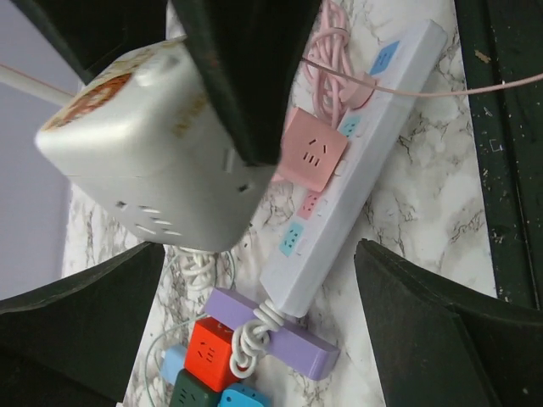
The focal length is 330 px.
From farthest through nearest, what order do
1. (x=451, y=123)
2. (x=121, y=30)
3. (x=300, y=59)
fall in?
(x=451, y=123) → (x=121, y=30) → (x=300, y=59)

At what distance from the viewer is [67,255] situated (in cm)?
64.5

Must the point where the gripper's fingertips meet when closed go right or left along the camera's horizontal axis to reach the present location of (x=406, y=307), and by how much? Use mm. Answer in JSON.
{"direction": "right", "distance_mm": 44}

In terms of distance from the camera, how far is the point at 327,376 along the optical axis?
0.36 m

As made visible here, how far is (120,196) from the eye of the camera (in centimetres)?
10.7

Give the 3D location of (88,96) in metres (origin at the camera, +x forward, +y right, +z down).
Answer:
(0.108, -0.061, -0.036)

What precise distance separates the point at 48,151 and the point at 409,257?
326 millimetres

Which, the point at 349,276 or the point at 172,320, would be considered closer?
the point at 349,276

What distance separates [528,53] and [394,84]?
0.451ft

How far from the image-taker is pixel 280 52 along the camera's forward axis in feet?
0.35

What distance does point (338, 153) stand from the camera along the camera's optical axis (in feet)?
1.03

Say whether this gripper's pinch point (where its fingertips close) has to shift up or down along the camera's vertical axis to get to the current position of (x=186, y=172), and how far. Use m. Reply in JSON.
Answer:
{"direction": "up", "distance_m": 0.029}

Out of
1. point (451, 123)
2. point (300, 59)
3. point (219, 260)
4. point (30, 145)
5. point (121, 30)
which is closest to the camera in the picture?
point (300, 59)

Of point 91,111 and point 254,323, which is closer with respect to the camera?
point 91,111

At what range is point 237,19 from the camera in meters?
0.09

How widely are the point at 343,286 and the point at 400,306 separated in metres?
0.28

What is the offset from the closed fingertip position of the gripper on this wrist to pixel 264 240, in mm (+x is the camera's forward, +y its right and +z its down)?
(281, -6, 24)

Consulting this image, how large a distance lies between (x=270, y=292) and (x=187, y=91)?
0.889ft

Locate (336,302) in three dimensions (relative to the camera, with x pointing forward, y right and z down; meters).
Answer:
(0.373, 0.070, 0.106)

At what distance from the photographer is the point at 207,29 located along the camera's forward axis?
0.269 ft

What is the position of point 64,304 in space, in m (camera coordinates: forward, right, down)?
(0.080, -0.051, 0.024)

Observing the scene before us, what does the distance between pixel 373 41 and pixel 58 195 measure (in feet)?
2.11

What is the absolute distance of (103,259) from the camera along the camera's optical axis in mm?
588

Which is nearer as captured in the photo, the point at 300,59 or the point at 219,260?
the point at 300,59

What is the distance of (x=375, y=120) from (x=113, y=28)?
0.23 meters

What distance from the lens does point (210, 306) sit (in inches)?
15.53

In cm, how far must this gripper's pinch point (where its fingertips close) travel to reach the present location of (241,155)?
5.3
